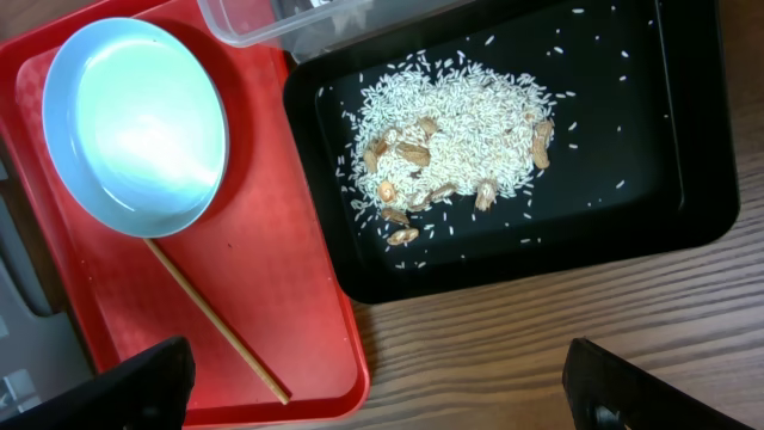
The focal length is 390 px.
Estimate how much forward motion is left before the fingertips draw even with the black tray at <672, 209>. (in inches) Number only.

7.3

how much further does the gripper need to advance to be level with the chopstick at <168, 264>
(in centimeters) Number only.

24.8

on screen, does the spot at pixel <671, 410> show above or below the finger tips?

below

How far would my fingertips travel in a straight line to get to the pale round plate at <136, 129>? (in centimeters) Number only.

35.5

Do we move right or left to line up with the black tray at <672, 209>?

right

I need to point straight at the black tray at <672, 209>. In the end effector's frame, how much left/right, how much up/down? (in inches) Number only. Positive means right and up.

8.4, -1.6

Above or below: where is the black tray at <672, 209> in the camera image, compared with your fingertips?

above

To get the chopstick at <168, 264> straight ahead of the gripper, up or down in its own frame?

down

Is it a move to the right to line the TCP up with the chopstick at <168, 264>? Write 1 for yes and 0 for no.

0

